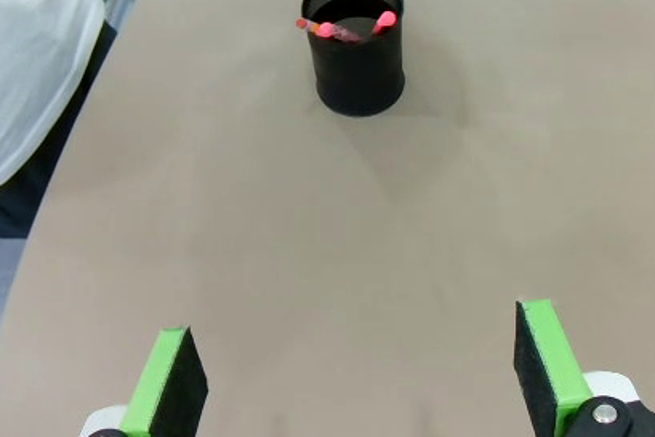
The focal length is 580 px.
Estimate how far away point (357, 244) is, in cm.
46.2
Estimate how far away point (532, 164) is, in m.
0.48
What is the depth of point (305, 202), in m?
0.48
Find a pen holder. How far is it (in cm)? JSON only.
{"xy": [357, 74], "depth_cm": 46.7}
